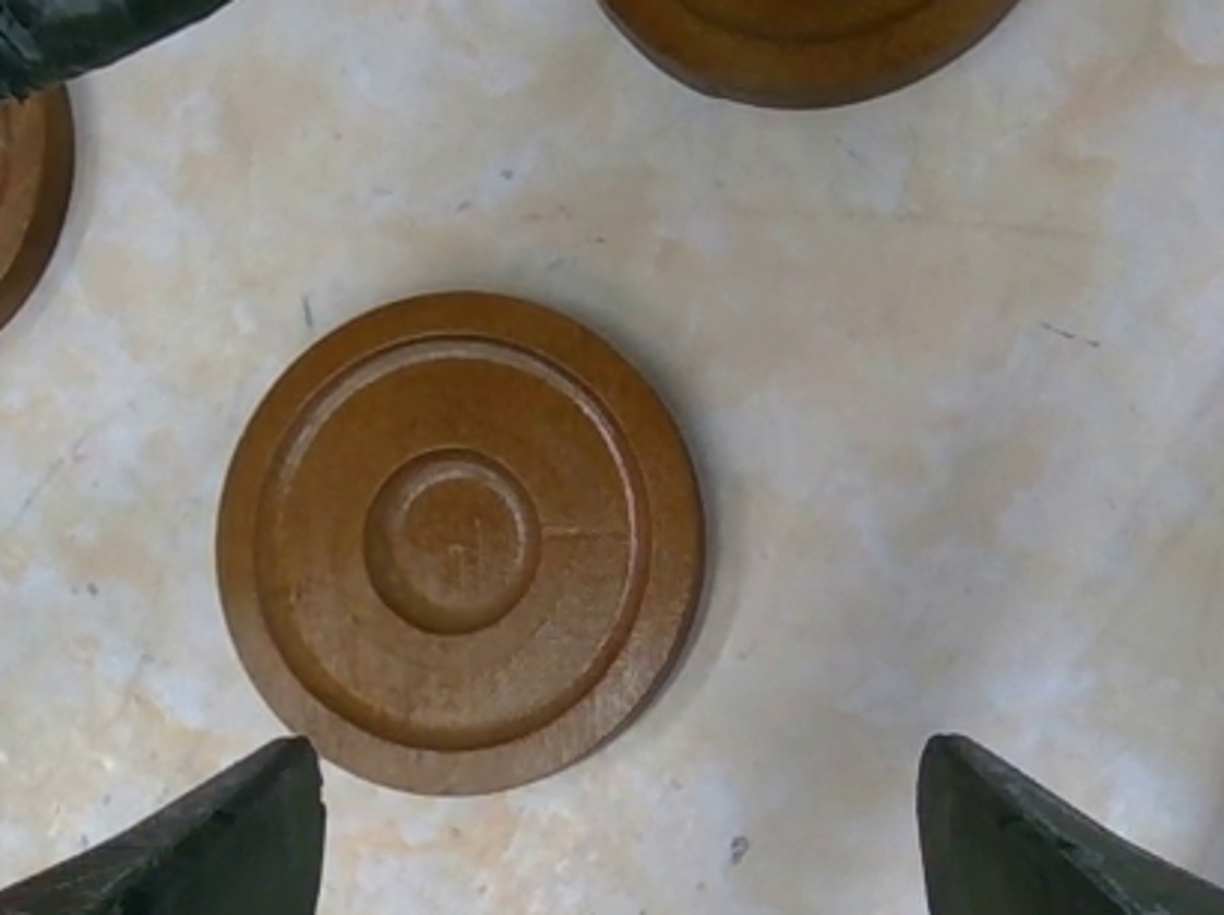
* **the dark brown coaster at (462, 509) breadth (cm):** 11
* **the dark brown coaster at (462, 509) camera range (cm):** 29
